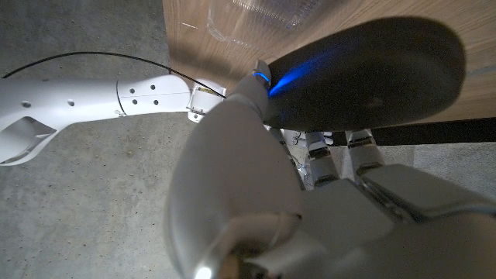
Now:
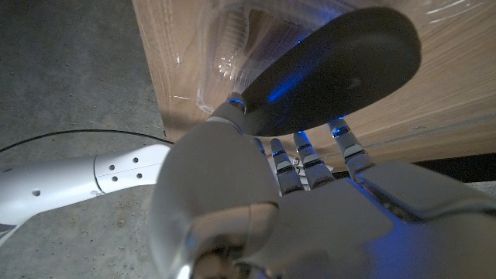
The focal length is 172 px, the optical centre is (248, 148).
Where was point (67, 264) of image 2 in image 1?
[86, 181]
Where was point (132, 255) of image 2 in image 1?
[141, 182]
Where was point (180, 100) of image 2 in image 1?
[188, 28]
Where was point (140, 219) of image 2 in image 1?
[147, 153]
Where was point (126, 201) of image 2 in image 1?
[134, 135]
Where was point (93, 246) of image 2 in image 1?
[106, 170]
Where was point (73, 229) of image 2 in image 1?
[88, 153]
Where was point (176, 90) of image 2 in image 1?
[184, 15]
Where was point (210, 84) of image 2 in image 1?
[217, 11]
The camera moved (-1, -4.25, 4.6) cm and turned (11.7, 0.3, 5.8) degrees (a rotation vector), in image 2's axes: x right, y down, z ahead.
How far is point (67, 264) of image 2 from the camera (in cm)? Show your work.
In image 1: (86, 181)
Lens distortion: small, but non-square pixels can throw off triangulation
Depth by eye ≈ 57.1 cm
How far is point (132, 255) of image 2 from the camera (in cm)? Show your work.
In image 1: (141, 182)
Lens distortion: small, but non-square pixels can throw off triangulation
Depth by eye ≈ 63.7 cm
